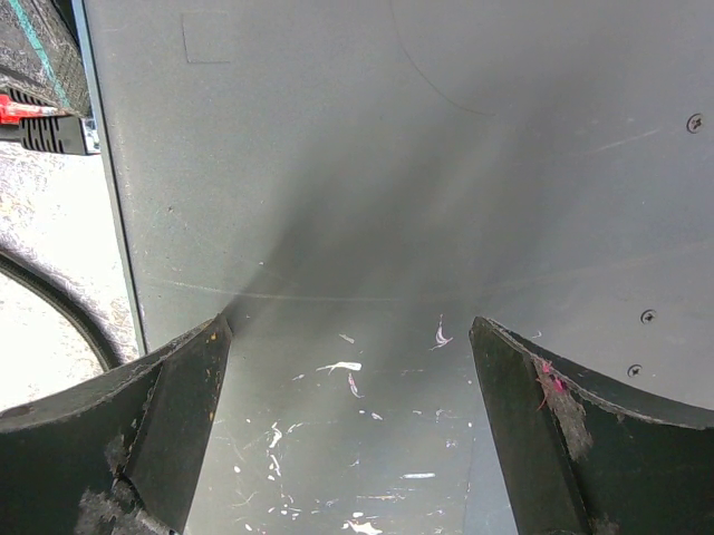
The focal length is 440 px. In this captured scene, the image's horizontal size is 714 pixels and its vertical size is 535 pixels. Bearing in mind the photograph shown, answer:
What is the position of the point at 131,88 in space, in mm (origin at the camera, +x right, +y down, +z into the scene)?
(-67, -54, 130)

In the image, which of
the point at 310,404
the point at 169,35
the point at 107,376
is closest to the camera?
the point at 107,376

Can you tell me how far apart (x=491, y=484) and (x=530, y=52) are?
0.17 metres

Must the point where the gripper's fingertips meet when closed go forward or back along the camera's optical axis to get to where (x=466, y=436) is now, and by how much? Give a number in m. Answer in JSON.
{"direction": "forward", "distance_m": 0.033}

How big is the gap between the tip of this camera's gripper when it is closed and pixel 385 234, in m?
0.04

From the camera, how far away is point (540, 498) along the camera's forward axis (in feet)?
0.32

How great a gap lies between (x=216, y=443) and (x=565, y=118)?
0.574ft

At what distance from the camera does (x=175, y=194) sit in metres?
0.14

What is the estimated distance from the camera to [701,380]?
0.576 ft

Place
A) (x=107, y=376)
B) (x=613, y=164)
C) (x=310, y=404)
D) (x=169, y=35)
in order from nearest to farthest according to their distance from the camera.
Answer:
(x=107, y=376) < (x=169, y=35) < (x=613, y=164) < (x=310, y=404)

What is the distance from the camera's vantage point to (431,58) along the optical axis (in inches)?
5.18

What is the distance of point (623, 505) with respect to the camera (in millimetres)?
68

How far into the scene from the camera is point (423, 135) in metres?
0.14

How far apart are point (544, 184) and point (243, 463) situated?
0.519 feet

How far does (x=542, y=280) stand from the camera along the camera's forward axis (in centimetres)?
15.9

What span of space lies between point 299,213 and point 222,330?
0.05 m

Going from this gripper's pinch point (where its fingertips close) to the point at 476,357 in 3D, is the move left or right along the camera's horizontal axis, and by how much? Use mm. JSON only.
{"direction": "right", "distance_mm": 43}

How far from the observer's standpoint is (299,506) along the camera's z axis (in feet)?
0.62

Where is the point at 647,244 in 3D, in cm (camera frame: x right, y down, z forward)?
(10.6, -0.9, 15.7)

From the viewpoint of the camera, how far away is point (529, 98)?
137 millimetres

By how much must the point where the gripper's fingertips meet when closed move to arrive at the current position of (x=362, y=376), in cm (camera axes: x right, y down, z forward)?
(0.5, 2.1, 2.0)

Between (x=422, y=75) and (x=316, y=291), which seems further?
(x=316, y=291)

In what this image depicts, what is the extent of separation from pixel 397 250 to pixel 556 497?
8.7 cm

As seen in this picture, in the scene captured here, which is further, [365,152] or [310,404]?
[310,404]

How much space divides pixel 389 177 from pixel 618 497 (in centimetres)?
10.5

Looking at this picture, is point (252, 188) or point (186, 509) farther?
point (252, 188)

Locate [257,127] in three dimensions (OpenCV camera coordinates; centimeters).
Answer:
(-3.0, -4.4, 13.6)
